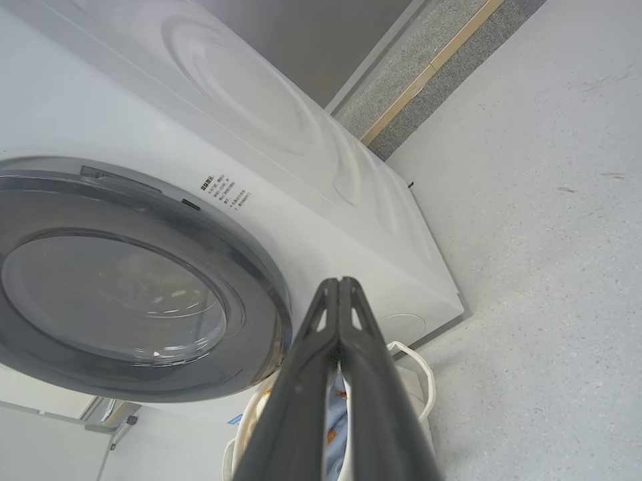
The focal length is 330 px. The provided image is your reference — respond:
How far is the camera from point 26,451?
1.580 metres

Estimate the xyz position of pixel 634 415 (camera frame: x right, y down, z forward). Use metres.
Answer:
(0.364, 0.205, 0.350)

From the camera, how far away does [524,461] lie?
0.418 meters

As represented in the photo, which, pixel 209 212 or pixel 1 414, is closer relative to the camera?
pixel 209 212

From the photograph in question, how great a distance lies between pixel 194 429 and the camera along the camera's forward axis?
49.91 inches

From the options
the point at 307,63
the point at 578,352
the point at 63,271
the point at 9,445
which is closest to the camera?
the point at 578,352

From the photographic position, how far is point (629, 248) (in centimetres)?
43.5

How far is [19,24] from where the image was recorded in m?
0.279

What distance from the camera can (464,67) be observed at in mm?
935

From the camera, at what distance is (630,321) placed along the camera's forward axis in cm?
39.6

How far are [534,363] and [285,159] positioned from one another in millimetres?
464

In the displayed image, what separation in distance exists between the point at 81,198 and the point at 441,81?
37.68 inches

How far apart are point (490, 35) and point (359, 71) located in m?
0.477

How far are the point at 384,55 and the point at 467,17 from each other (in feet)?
1.033

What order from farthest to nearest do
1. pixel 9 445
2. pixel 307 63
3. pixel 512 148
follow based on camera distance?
pixel 9 445 → pixel 307 63 → pixel 512 148

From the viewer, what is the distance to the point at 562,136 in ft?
2.005

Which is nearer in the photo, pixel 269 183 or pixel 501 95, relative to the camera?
pixel 269 183

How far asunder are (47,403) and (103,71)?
2.081 metres

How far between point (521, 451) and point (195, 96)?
24.37 inches

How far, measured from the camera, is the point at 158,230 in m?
0.377

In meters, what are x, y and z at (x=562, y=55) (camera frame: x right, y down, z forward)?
(0.548, -0.423, 0.704)

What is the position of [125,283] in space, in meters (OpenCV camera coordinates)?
(-0.300, 0.066, 0.521)

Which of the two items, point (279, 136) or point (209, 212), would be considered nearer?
point (209, 212)
